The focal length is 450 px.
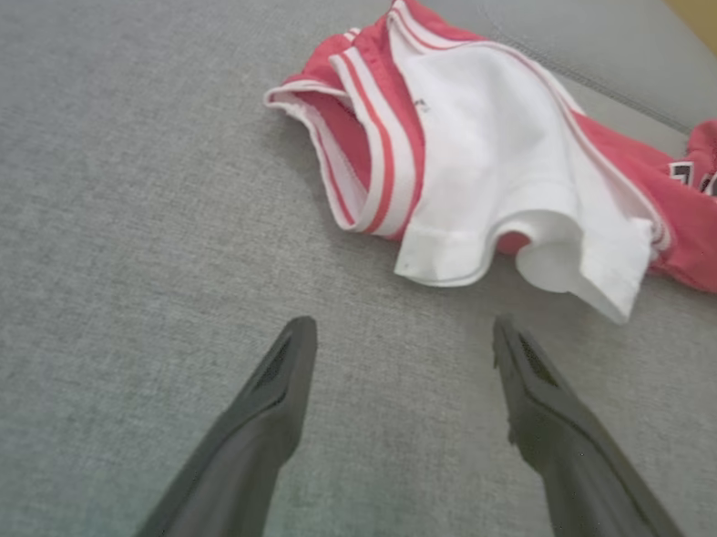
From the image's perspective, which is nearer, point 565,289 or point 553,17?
point 565,289

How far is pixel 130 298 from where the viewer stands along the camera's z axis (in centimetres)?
12.4

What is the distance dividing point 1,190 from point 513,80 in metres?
0.165

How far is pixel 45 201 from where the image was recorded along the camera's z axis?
0.439 feet

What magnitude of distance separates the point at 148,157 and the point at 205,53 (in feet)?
0.229

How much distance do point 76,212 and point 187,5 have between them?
0.136m

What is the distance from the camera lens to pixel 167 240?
0.449 ft

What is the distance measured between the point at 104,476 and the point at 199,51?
0.167 m

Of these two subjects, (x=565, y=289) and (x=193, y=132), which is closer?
(x=565, y=289)

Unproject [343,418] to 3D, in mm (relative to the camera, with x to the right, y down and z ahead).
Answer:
(-4, 41, 121)

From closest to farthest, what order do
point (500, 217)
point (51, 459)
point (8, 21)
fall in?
point (51, 459) → point (500, 217) → point (8, 21)

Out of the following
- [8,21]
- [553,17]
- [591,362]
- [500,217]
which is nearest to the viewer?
[500,217]

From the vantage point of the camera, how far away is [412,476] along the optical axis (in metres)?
0.117

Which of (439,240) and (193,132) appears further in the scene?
(193,132)

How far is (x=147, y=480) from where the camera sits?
0.102m

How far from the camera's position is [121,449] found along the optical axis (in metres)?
0.105

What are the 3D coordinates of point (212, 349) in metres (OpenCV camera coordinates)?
(-0.039, 0.022, 0.122)

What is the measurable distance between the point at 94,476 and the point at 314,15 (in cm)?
24.0

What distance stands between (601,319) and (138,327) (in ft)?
0.525

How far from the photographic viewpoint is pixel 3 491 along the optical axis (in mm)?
95

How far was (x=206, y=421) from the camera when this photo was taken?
112 millimetres

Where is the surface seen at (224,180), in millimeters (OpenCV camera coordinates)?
(-45, -29, 156)

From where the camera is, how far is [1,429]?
0.331ft
